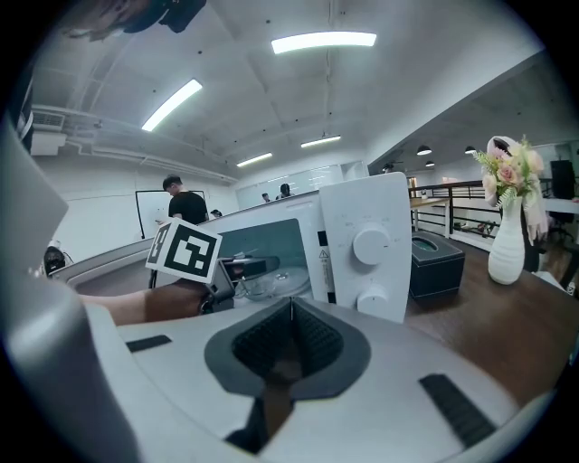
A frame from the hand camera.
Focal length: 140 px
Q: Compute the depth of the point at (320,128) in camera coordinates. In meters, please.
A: ~4.17 m
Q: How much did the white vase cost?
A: I can't tell the vase's price from the photo.
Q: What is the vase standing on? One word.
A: Table
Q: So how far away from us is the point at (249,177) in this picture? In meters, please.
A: ~5.24 m
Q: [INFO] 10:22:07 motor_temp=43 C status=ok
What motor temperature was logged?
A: 43 C
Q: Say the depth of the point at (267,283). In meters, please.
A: ~0.33 m
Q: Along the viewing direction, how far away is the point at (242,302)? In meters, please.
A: ~0.30 m
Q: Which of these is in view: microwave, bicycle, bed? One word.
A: Microwave
